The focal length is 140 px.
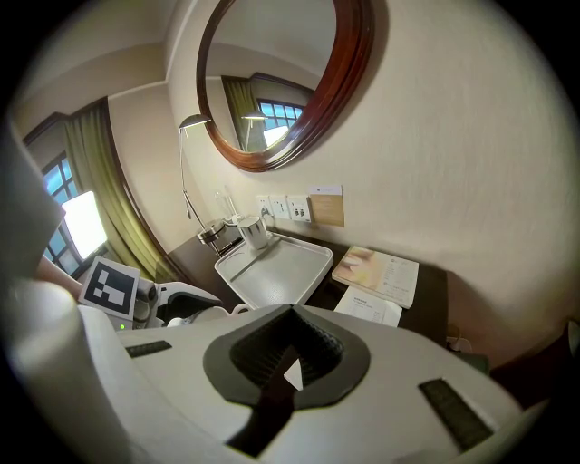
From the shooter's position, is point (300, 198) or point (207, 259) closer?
point (300, 198)

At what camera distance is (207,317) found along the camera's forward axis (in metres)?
0.18

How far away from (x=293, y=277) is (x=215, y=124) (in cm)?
74.5

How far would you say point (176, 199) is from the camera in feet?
3.37

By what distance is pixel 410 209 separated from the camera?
0.23 meters

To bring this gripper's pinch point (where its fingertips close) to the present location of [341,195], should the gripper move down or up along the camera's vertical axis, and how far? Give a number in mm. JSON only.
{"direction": "up", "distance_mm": 154}

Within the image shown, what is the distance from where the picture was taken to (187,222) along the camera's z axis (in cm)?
114.4

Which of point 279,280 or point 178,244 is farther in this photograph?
point 178,244

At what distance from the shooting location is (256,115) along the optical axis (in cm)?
33.8

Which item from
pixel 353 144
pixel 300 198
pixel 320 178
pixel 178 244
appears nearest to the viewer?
pixel 353 144

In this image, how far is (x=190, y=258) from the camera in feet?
1.78

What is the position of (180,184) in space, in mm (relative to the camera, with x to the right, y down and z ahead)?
(-1046, -475, 1027)

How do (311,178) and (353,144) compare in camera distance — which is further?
(311,178)

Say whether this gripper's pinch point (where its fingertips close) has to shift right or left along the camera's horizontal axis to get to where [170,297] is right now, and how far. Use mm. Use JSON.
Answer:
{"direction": "left", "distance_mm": 174}

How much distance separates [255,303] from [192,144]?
1.20 m

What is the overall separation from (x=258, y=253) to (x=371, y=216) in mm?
340

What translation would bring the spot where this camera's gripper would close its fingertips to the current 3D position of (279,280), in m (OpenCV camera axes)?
(-0.024, 0.059, 0.216)

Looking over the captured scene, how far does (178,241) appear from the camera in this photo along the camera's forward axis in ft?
3.64

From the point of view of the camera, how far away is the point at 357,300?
9.45 inches

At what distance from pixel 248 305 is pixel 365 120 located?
0.45 m

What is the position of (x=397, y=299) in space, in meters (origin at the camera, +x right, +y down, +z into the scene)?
(0.196, 0.120, 0.203)

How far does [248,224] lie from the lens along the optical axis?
397 millimetres

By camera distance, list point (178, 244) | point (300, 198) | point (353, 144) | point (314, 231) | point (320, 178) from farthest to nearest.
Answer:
point (178, 244) > point (314, 231) > point (300, 198) > point (320, 178) > point (353, 144)

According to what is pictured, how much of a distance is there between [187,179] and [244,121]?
3.555 feet

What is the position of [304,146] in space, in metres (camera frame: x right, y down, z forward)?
(0.031, -0.217, 0.299)

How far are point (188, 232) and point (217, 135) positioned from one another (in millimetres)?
1051

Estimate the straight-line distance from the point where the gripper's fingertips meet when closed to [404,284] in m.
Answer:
0.26
